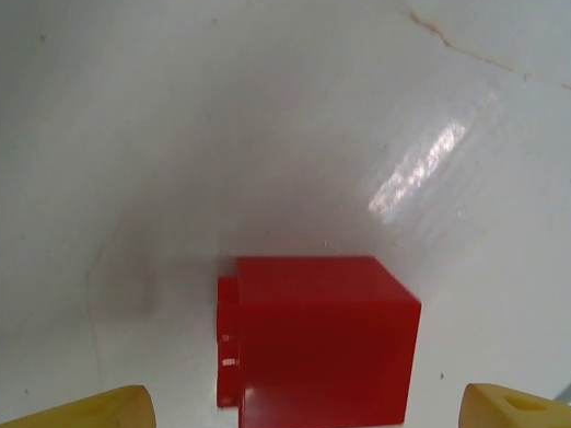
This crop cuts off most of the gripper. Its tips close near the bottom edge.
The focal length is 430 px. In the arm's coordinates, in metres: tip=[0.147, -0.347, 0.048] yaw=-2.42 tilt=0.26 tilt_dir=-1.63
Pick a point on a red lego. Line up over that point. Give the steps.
Red lego: pixel (321, 342)
Going straight down, the gripper lands at: (306, 407)
Gap right in the picture ≈ 0.003 m
Gap up in the picture ≈ 0.016 m
Picture right, in the arm's axes = (cos(yaw), sin(yaw)) = (cos(-2.42), sin(-2.42)) = (-0.751, -0.661)
Picture up, in the arm's axes = (-sin(yaw), cos(yaw)) = (0.661, -0.751)
Move = gap right · picture right + gap up · picture up = 0.003 · (-0.751, -0.661) + 0.016 · (0.661, -0.751) = (0.008, -0.014) m
New position = tip + move = (0.147, -0.347) + (0.008, -0.014) = (0.155, -0.361) m
Distance to move = √(0.008² + (-0.014)²) = 0.016 m
Already lined up (within 0.02 m)? 0.016 < 0.02, so yes
